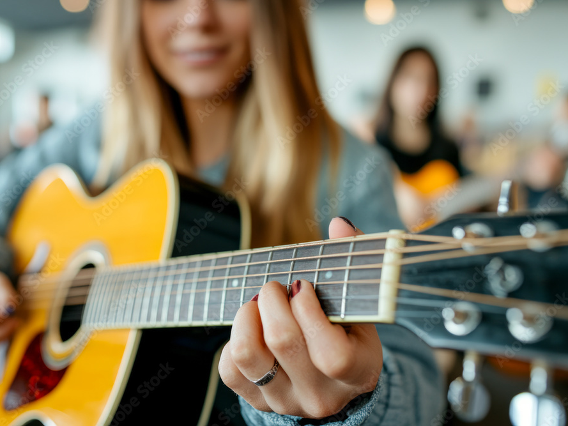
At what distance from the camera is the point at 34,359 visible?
0.66 meters

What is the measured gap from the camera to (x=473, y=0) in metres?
2.62

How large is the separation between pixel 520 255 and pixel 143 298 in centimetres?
44

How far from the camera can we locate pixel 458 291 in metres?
0.27

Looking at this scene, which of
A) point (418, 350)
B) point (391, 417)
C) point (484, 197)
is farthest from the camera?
point (484, 197)

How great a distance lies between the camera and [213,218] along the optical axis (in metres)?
0.60

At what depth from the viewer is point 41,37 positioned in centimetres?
310

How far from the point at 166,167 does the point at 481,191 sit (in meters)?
1.70

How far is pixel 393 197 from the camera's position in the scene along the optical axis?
85cm

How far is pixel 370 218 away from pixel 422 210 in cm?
117

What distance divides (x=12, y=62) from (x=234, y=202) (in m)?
3.40

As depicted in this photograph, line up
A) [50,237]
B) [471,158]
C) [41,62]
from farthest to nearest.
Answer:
[41,62], [471,158], [50,237]

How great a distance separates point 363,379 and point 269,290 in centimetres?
12

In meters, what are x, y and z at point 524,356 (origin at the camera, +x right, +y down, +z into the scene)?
(0.14, 0.08, 0.24)

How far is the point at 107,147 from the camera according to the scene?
0.97 m

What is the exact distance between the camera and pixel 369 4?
262 cm

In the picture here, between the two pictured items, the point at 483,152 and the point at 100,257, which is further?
the point at 483,152

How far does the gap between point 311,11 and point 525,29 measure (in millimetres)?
1404

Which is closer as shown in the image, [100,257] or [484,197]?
[100,257]

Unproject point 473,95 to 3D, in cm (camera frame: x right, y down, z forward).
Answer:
(123, -76, 263)

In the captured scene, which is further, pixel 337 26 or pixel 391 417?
pixel 337 26

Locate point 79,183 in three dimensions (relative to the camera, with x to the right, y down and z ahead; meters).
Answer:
(-0.43, -0.06, 0.83)

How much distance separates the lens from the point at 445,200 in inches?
76.0
